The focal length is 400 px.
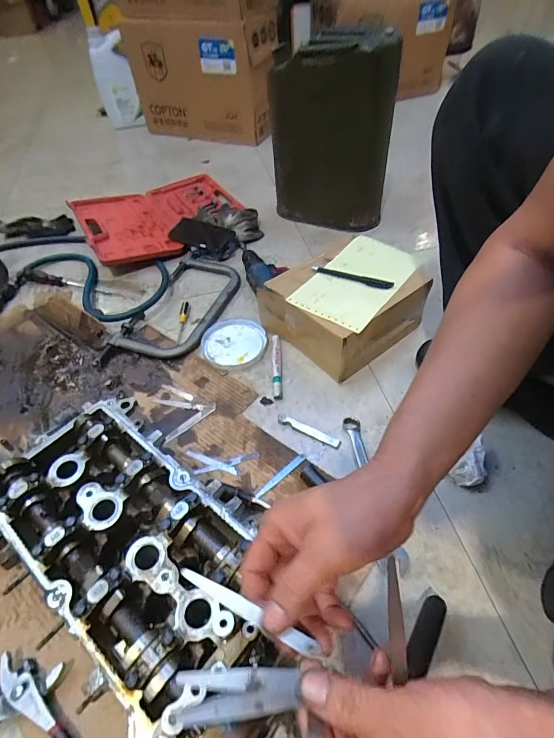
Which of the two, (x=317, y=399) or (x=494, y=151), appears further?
(x=317, y=399)

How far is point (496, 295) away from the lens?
1.040 ft

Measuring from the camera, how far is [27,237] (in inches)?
41.37

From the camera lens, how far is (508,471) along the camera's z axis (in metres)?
0.554

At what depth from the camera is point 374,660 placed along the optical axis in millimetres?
245

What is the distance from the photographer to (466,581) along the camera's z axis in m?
0.476

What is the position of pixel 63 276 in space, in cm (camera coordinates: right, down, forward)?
(-50.0, -21.6, 92.6)

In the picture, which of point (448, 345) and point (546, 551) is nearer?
point (448, 345)

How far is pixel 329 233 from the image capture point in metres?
1.012

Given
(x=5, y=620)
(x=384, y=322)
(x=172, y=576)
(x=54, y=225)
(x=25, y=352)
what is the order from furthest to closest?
(x=54, y=225), (x=25, y=352), (x=384, y=322), (x=5, y=620), (x=172, y=576)

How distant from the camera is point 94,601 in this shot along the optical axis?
35.2cm

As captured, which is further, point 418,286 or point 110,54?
point 110,54

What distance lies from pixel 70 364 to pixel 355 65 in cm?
84.5

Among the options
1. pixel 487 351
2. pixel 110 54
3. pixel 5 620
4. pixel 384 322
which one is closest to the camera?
pixel 487 351

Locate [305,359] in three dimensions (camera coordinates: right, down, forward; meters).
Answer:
(0.053, -0.018, 0.721)

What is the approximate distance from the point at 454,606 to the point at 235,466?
1.067ft

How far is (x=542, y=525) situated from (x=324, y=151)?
0.947 meters

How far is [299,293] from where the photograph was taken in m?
0.664

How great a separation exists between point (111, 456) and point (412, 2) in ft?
5.712

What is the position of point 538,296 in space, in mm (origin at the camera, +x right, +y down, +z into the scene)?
(205, -57, 311)

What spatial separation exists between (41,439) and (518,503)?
24.73 inches

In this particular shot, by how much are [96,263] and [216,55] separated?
91.7cm

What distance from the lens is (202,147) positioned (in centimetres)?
148.7
